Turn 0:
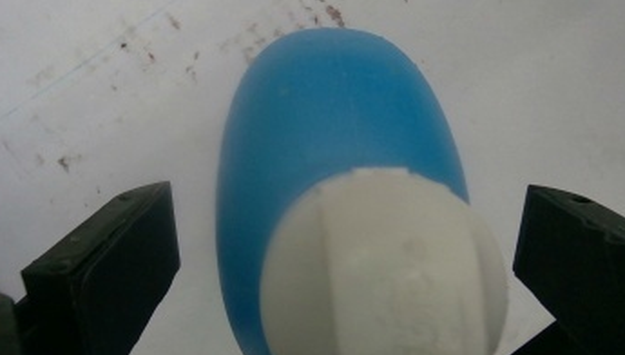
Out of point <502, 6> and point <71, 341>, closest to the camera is point <71, 341>.
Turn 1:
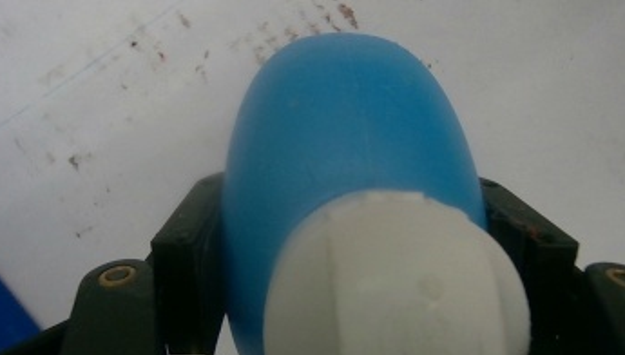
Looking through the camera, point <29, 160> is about 22.3 cm away.
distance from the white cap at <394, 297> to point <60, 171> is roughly 24.3 cm
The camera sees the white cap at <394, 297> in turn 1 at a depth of 3.7 cm.
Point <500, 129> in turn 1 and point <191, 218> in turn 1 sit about 21.8 cm from each other.
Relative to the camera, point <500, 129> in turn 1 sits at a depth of 24.1 cm.
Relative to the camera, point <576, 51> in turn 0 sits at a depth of 25.1 cm.
